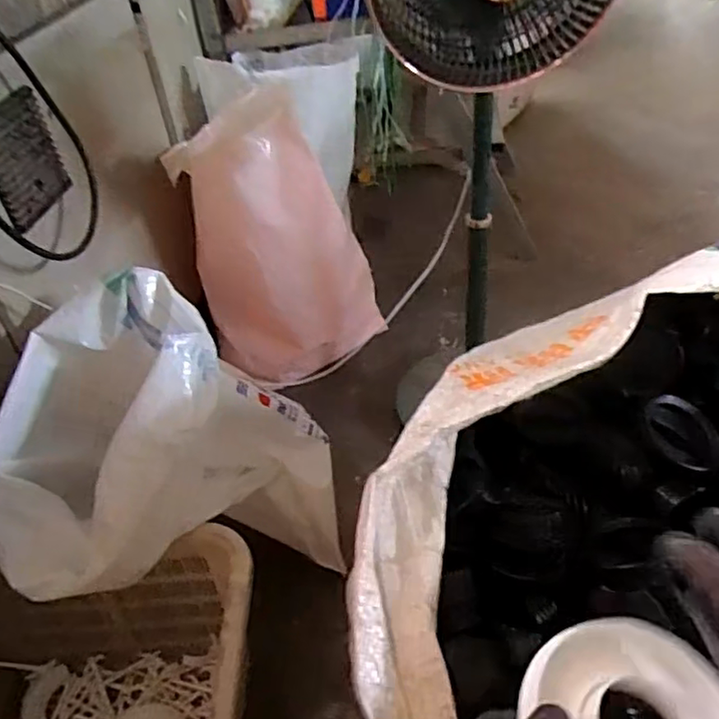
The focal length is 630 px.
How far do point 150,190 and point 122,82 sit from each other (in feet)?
0.601

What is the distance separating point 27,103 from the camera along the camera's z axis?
2.755 feet

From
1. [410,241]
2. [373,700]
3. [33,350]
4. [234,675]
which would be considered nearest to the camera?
[373,700]

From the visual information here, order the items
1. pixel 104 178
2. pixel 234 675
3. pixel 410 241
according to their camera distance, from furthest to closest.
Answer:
pixel 410 241, pixel 104 178, pixel 234 675

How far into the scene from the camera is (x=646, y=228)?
211.2 cm

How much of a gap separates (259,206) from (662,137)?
1.913 m

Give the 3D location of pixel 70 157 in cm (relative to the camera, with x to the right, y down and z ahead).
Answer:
(-41.5, -29.0, 91.2)

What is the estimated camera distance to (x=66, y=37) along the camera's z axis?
0.924 meters

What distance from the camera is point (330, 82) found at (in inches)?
52.37

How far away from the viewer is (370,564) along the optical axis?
1.376ft

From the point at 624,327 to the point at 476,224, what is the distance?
0.569 metres

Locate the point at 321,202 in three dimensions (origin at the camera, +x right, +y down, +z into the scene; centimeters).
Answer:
(-7.1, -28.9, 117.0)

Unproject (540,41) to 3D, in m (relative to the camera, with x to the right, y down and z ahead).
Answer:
(0.206, -0.362, 0.722)

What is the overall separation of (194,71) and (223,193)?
1.344 ft

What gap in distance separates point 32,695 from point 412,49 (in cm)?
101.0

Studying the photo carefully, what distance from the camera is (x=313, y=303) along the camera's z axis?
1.302m

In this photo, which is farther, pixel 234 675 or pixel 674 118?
pixel 674 118

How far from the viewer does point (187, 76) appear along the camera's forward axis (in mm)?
1352

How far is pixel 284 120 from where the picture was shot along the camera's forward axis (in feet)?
3.360

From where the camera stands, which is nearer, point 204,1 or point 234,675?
point 234,675

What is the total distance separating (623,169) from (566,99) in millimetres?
508

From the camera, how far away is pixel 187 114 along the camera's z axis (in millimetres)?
1359
